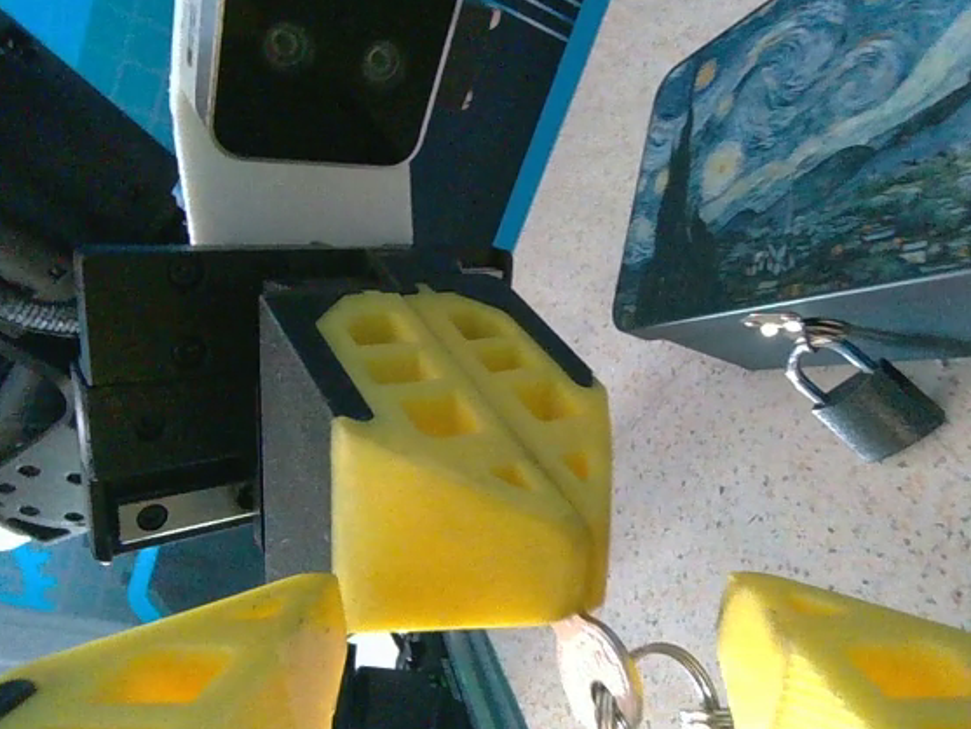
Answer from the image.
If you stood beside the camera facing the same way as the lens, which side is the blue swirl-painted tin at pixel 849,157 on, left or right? Right
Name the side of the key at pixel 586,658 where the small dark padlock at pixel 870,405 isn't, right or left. Left
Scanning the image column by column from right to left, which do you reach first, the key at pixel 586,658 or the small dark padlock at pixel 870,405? The small dark padlock
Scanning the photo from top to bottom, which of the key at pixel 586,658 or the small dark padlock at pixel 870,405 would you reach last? The key
